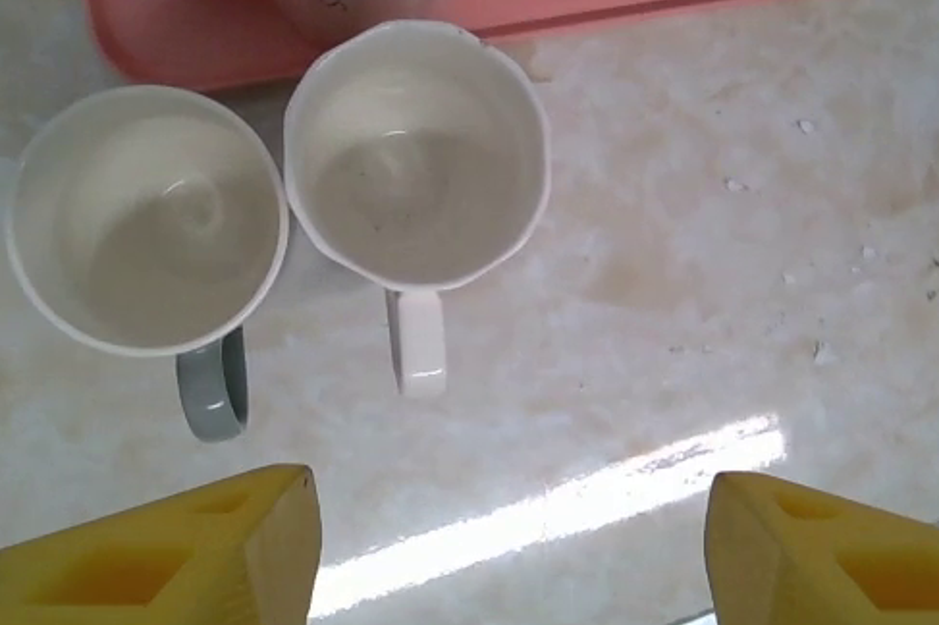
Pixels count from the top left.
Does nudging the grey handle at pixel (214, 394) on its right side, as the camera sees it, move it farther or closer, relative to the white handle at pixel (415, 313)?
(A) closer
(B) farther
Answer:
(B)
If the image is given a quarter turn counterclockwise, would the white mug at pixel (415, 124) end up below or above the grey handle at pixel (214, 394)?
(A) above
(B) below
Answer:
(A)
